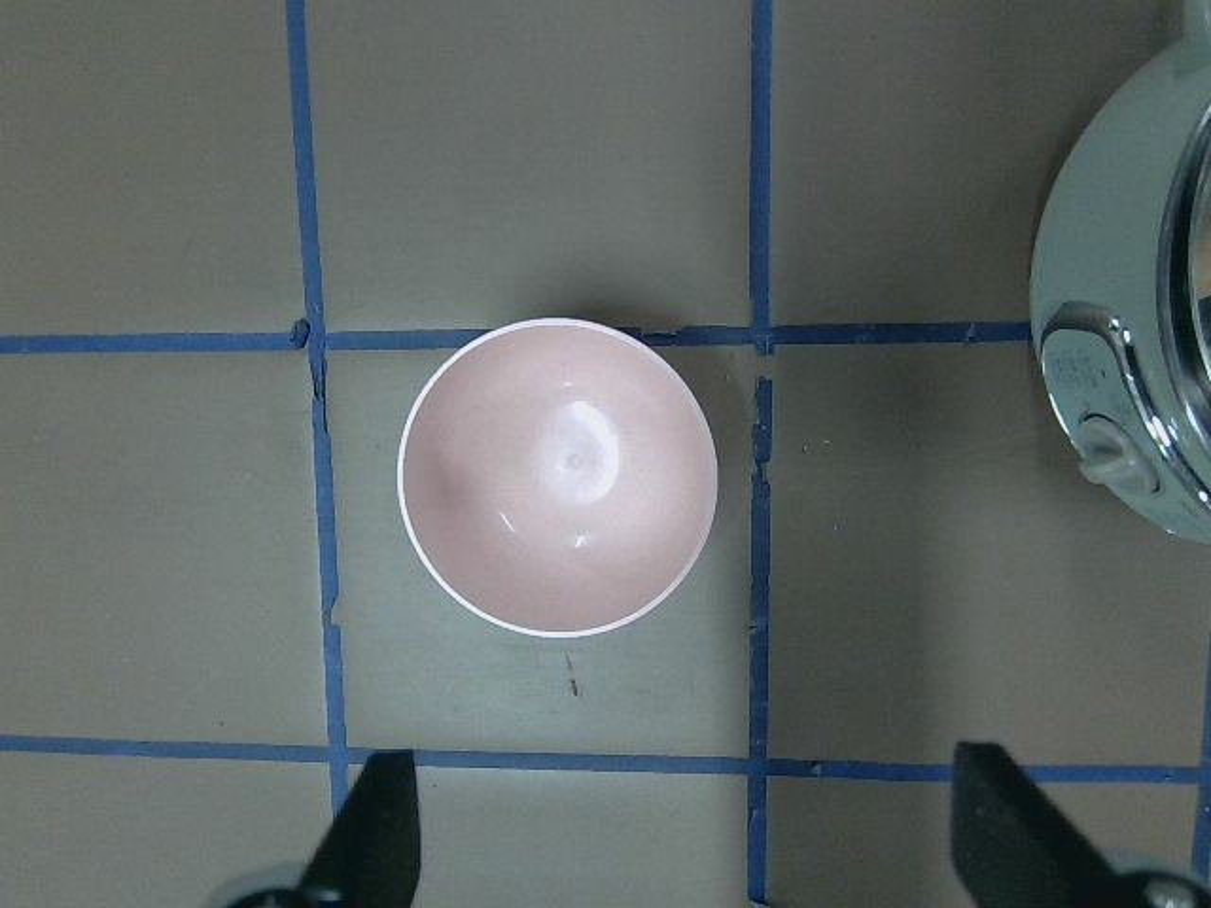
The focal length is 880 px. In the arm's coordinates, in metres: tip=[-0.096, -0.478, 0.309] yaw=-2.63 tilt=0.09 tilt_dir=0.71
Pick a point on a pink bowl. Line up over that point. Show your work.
Pink bowl: pixel (559, 479)
Where the gripper would land: (683, 507)
Offset right in the image ≈ -0.067 m
Offset up in the image ≈ 0.008 m
Image right, in the arm's axes = (cos(yaw), sin(yaw)) = (cos(-2.63), sin(-2.63)) = (-0.872, -0.490)
Image up, in the arm's axes = (-sin(yaw), cos(yaw)) = (0.490, -0.872)
Move = offset right × image right + offset up × image up = -0.067 × (-0.872, -0.490) + 0.008 × (0.490, -0.872) = (0.062, 0.026) m
Target = tip + move = (-0.096, -0.478) + (0.062, 0.026) = (-0.034, -0.452) m
Distance to move = √(0.062² + 0.026²) = 0.067 m
Lined up to begin with (within 0.02 m)? 0.067 ≥ 0.02, so no
